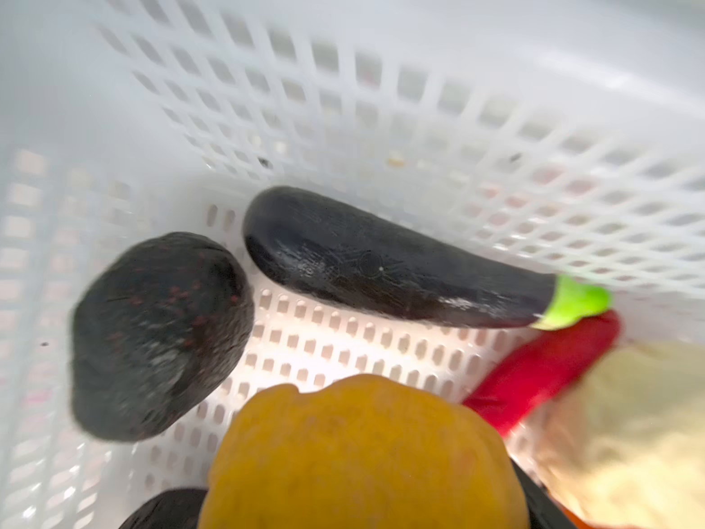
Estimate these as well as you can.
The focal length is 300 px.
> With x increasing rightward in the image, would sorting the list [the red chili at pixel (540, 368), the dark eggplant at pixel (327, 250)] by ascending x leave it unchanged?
No
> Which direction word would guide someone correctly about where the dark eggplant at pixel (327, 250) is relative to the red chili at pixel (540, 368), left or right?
Left
